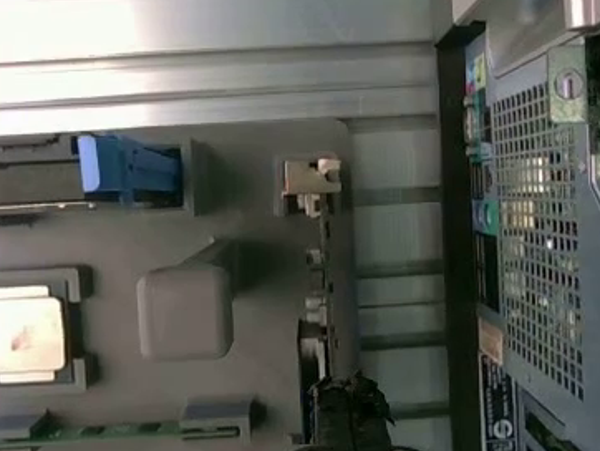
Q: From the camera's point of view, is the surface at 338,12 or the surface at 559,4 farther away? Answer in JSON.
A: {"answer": "surface at 338,12"}
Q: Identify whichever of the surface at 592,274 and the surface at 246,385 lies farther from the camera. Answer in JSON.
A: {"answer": "surface at 246,385"}
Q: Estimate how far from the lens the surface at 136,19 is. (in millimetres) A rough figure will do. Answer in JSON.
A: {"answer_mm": 350}
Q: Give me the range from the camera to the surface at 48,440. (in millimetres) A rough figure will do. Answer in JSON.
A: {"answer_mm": 330}
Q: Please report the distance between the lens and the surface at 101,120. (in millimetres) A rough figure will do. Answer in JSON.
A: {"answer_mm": 353}
